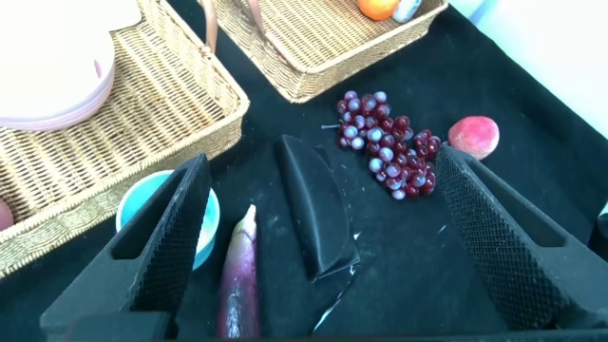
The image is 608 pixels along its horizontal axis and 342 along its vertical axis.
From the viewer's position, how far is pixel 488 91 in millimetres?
600

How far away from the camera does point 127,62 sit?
15.91 inches

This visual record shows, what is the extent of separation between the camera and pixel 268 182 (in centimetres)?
39.0

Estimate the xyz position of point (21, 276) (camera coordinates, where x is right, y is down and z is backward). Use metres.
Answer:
(-0.254, 0.099, -0.280)

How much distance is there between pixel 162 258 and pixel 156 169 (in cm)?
24.8

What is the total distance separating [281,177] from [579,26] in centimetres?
67.3

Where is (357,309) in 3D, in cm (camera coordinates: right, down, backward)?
(6.8, 15.8, -34.6)

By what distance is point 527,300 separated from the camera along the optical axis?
78 millimetres

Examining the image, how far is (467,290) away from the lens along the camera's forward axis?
0.40 m

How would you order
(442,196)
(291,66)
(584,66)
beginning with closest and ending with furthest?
(291,66), (442,196), (584,66)

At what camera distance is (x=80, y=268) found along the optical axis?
29.4 centimetres

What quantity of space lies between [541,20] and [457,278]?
1.926ft

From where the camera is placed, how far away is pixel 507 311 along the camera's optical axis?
0.281 feet

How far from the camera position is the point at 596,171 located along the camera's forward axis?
57.5cm

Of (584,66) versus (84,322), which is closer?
(84,322)

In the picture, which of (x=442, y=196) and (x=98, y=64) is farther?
(x=442, y=196)

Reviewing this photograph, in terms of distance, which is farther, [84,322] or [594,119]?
[594,119]

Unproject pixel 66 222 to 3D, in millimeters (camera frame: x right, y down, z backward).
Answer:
(-210, 48, -275)

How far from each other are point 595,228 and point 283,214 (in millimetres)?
524

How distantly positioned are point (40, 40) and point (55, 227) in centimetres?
20.5

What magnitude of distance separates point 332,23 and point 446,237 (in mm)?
411

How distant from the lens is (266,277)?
0.34m

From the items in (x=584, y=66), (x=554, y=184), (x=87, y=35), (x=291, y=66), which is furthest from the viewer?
(x=584, y=66)
